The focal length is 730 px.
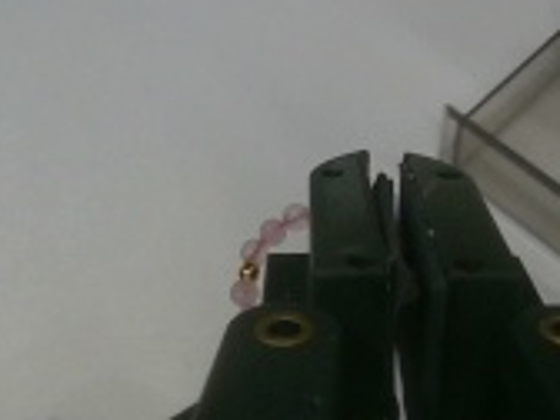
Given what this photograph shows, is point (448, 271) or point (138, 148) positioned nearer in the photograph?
point (448, 271)

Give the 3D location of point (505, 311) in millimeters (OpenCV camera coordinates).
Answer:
(23, 11, 75)

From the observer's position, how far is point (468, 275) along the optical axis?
74mm

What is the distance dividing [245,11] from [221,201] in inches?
3.36

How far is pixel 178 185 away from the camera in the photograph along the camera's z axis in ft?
0.784

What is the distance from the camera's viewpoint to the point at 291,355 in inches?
2.70

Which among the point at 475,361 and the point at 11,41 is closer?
the point at 475,361

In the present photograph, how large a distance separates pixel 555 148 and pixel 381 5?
0.088 metres

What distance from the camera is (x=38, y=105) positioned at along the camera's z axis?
261mm

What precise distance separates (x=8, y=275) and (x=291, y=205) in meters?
0.090

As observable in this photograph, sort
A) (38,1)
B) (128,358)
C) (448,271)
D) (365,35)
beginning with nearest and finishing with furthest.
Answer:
(448,271) < (128,358) < (365,35) < (38,1)

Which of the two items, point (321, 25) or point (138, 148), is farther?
point (321, 25)

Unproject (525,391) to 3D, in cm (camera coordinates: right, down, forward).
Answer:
(2.3, 1.7, 6.6)

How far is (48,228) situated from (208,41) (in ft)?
0.299

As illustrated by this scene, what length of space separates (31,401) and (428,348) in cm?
15.7

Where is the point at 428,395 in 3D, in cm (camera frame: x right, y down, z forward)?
(1.6, 2.0, 8.0)

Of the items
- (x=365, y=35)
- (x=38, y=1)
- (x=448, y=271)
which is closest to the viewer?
(x=448, y=271)

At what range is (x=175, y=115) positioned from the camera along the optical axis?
0.254 m

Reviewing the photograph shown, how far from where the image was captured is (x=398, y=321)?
8.5 cm

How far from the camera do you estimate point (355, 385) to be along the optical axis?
3.14 inches

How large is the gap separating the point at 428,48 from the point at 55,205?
141mm

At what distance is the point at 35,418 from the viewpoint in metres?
0.203

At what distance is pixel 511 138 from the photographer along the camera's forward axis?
0.780 ft
